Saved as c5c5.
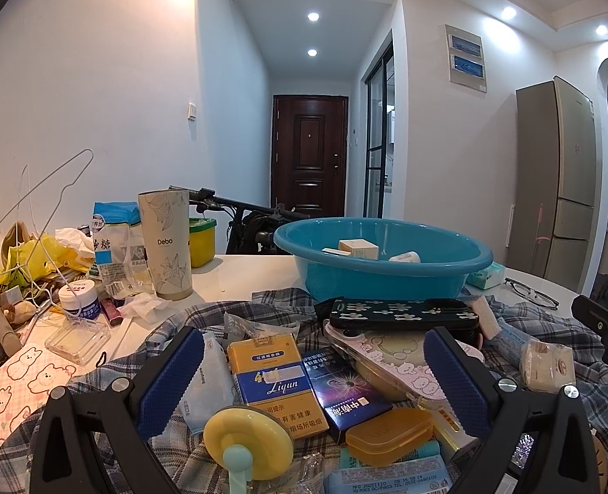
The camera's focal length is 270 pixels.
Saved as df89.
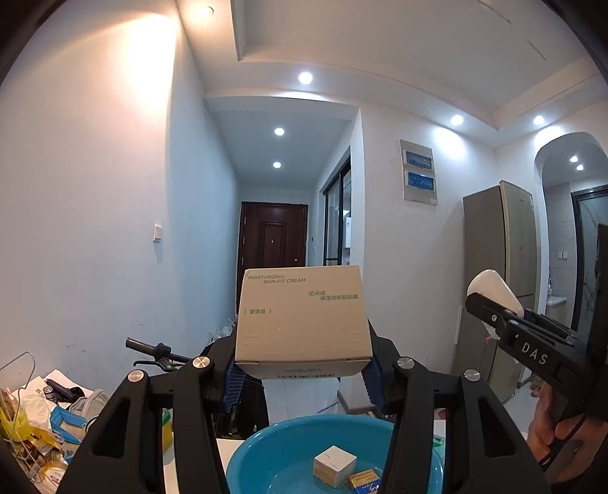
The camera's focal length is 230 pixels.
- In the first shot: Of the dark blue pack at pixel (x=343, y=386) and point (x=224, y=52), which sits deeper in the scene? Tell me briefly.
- Probably point (x=224, y=52).
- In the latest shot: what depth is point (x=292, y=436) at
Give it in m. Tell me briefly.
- Looks like 0.35 metres.
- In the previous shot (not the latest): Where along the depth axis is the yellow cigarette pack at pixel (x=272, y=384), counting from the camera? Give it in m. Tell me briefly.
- 0.17 metres from the camera.
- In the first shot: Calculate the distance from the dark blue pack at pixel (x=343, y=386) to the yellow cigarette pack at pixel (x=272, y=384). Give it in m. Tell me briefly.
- That's roughly 0.06 metres.
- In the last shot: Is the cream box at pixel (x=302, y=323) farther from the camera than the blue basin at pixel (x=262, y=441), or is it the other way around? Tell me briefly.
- The blue basin.
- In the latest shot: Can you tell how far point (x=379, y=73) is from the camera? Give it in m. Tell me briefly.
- I'd say 1.20 metres.
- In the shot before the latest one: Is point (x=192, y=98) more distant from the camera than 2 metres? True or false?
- False.
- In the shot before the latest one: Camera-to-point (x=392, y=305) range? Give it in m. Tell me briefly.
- 0.25 metres or so.
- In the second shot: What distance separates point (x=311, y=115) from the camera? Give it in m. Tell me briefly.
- I'd estimate 1.76 metres.
